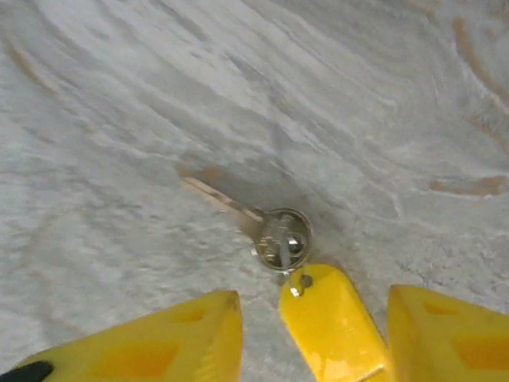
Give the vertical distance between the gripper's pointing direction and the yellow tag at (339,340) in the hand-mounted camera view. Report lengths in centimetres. 3.8 down
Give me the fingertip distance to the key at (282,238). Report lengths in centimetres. 4.4
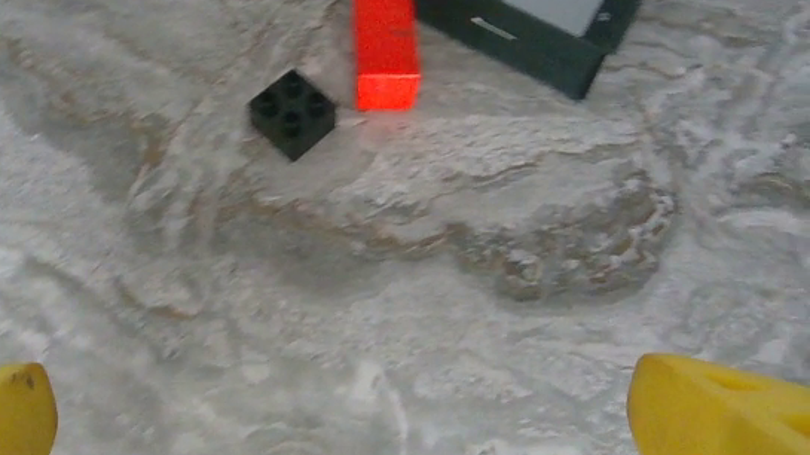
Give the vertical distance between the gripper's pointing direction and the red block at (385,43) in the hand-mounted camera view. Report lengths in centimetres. 0.6 up
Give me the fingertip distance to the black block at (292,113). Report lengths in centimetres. 19.4
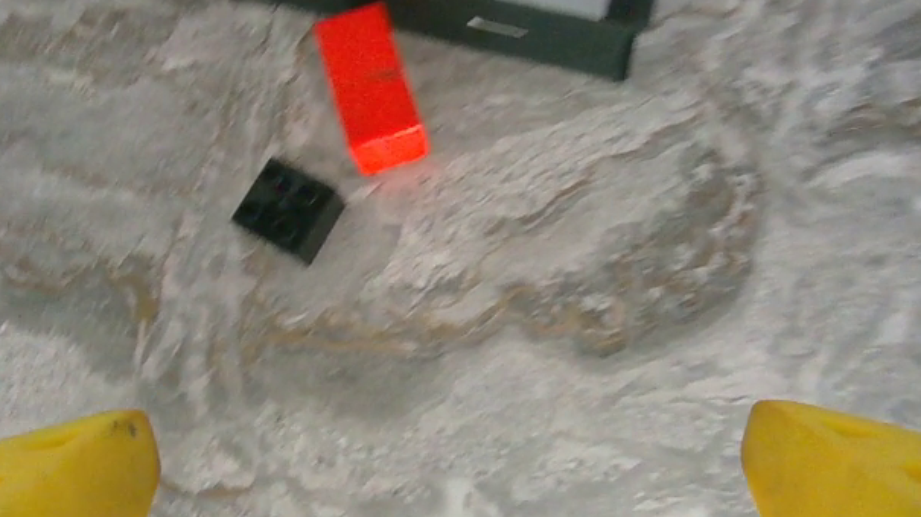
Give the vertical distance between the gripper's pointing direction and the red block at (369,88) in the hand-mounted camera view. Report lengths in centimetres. 1.6 up
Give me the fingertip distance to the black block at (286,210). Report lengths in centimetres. 15.5
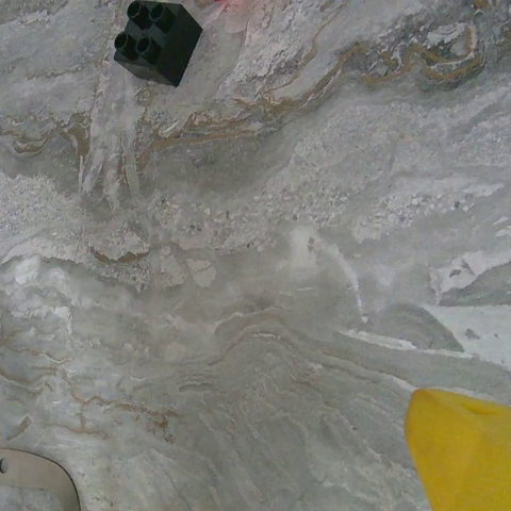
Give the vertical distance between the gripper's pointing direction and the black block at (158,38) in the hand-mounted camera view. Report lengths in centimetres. 8.2 up
